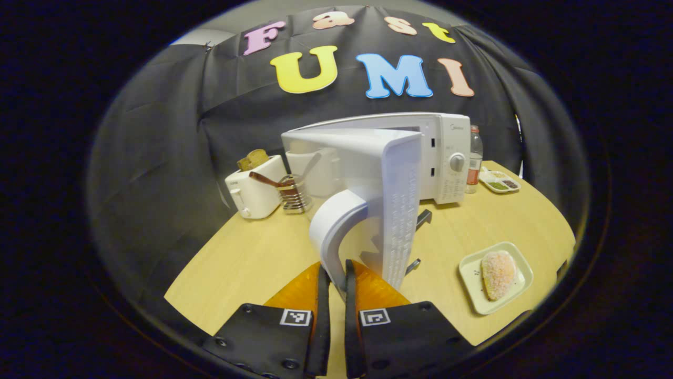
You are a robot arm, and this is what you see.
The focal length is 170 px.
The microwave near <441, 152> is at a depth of 311 millimeters.
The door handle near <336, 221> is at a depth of 100 millimeters.
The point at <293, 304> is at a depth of 73 millimeters.
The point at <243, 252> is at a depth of 367 millimeters.
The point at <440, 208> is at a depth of 397 millimeters.
